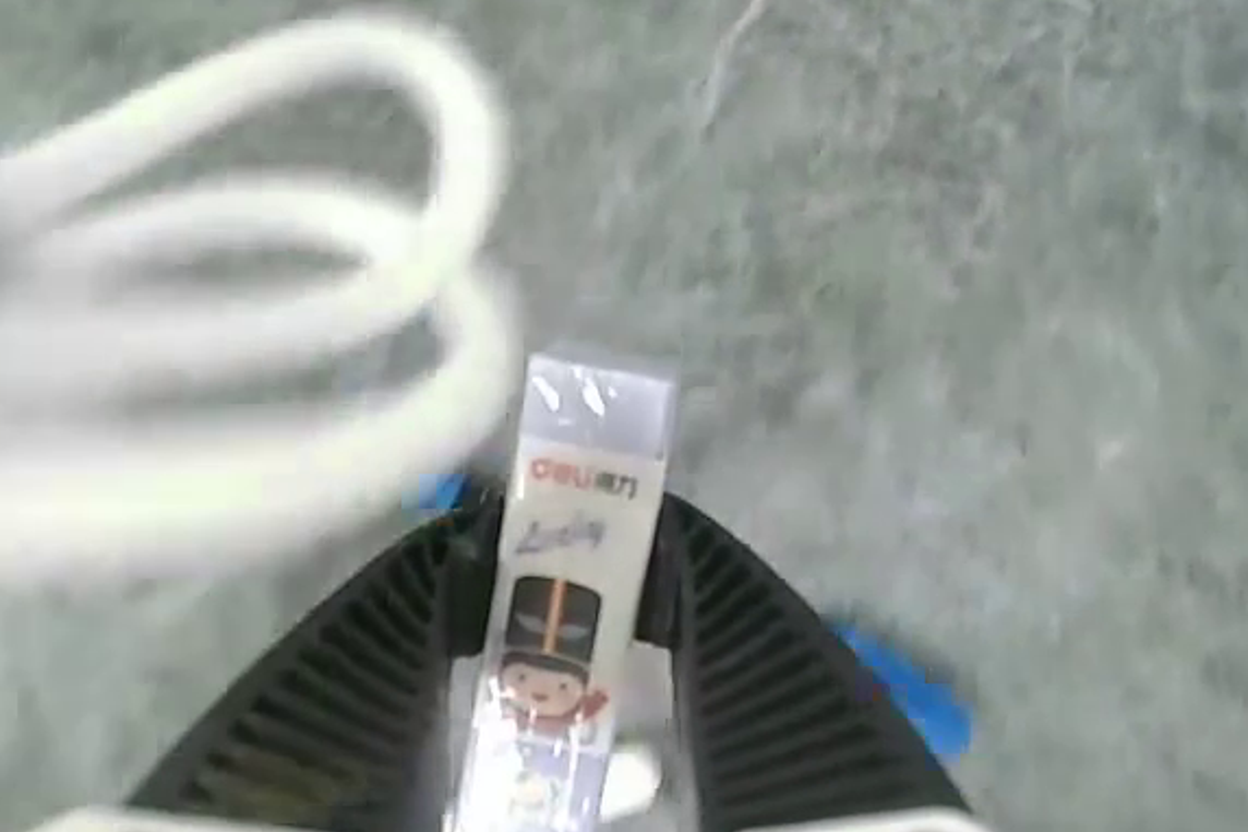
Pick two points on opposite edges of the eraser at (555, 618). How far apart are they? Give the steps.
Physical span ≈ 1.8 cm
Edge pixels: (491, 607), (632, 632)
Span in pixels = √((632 - 491)² + (632 - 607)²) = 143 px
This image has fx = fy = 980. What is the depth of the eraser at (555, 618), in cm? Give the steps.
Depth = focal length × physical span / span in pixels = 980 × 1.8 / 143 = 12.3 cm
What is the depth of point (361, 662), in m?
0.100
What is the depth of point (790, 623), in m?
0.108
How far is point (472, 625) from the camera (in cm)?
11.9
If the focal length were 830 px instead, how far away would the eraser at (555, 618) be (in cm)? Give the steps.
Depth = focal length × physical span / span in pixels = 830 × 1.8 / 143 = 10.4 cm
